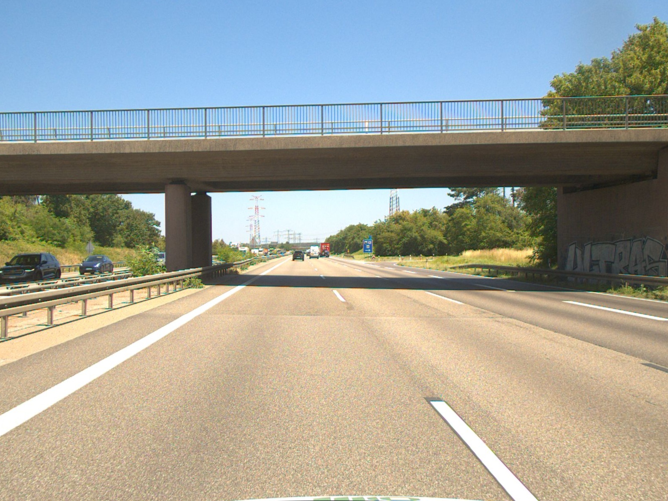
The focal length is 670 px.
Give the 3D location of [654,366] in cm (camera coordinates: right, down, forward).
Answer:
(456, 157, 962)

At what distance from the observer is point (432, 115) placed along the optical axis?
2807 cm

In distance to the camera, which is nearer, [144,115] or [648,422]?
[648,422]

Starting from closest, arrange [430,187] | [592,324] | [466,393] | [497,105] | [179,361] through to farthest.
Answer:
[466,393], [179,361], [592,324], [497,105], [430,187]

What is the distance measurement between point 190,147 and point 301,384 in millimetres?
22183

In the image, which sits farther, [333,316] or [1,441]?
[333,316]

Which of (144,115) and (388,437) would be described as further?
(144,115)

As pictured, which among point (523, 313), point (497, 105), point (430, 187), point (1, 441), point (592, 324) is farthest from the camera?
point (430, 187)

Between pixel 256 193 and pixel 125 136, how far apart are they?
9.67 meters

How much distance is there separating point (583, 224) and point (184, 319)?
27.2 meters

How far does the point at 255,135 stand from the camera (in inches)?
1131

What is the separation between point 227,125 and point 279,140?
142 inches

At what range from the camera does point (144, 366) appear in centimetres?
885

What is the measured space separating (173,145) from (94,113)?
3.80 metres

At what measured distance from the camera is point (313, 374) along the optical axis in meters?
8.39

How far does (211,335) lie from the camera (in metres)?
12.2

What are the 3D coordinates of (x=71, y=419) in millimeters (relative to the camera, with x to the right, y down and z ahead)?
(-2400, 1473, 6166)

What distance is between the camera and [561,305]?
20.8 metres

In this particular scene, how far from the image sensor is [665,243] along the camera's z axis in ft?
93.1

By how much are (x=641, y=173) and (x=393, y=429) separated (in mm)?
28543

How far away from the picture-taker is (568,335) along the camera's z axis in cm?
1322

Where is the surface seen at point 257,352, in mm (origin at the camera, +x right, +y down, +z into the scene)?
(-1169, 1497, 10371)

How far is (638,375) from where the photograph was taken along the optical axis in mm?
8957
